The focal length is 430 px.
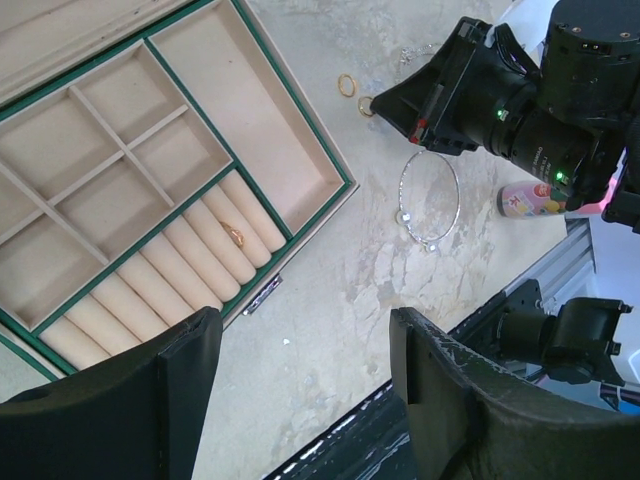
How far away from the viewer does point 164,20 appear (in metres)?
0.25

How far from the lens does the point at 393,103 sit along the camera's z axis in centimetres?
39.2

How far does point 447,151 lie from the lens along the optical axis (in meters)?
0.36

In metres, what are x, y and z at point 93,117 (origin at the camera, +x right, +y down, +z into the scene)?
(-0.120, -0.065, 0.231)

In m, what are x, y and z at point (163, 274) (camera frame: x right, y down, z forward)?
(-0.091, 0.020, 0.253)

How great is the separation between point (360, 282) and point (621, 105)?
0.25m

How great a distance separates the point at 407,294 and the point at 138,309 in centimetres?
28.7

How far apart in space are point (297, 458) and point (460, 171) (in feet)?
1.17

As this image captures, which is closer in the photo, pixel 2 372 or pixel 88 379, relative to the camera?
pixel 88 379

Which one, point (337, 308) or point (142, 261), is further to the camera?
point (337, 308)

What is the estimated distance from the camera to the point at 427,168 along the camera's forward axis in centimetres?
47.1

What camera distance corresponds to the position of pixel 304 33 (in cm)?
37.4

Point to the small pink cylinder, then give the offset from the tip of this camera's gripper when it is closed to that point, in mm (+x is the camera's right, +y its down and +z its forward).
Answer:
[524, 200], offset (257, -75, 376)

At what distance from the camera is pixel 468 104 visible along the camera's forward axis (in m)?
0.32

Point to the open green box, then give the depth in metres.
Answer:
(232, 99), 0.291 metres

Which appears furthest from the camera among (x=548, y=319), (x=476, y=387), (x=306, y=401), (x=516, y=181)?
(x=516, y=181)

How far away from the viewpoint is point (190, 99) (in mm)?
256

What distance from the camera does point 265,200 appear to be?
287mm

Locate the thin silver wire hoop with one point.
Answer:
[401,200]

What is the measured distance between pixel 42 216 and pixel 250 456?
9.47 inches
